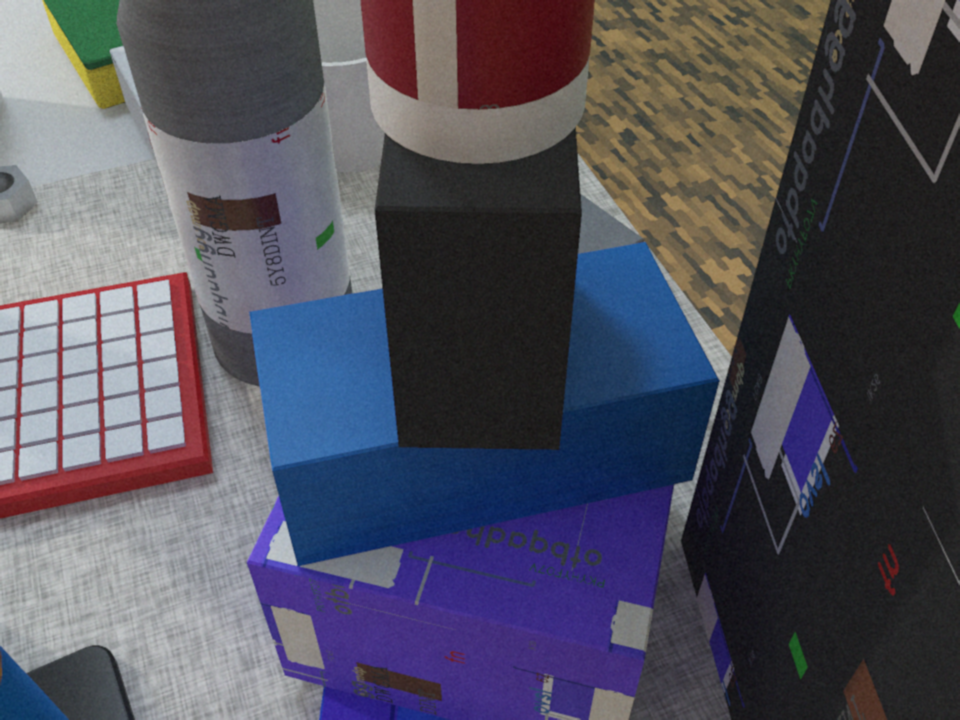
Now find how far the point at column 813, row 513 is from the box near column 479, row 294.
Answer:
126 millimetres.
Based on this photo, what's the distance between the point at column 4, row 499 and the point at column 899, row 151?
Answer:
394 millimetres.
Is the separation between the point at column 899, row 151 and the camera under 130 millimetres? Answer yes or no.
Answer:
No.
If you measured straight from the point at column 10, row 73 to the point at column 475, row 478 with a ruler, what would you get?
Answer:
554 millimetres.
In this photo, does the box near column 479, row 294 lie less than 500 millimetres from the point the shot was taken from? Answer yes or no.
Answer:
Yes.
